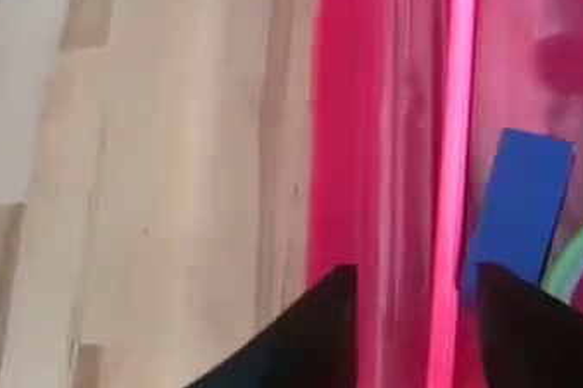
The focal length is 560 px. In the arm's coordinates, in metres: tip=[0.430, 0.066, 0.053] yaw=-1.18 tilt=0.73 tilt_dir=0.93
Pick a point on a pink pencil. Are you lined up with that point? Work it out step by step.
Pink pencil: at (440, 326)
Going straight down, the gripper lands at: (484, 299)
Offset right in the picture: about -0.011 m
Offset up in the picture: about -0.008 m
Picture right, in the arm's axes = (cos(yaw), sin(yaw)) = (cos(-1.18), sin(-1.18)) = (0.381, -0.925)
Picture up, in the arm's axes = (-sin(yaw), cos(yaw)) = (0.925, 0.381)
Move = offset right * picture right + offset up * picture up = -0.011 * (0.381, -0.925) + (-0.008) * (0.925, 0.381) = (-0.012, 0.007) m
Target = tip + move = (0.430, 0.066) + (-0.012, 0.007) = (0.418, 0.073) m
Length of the move = sqrt((-0.012)^2 + 0.007^2) = 0.014 m
Lined up (within 0.02 m)? 0.014 < 0.02, so yes
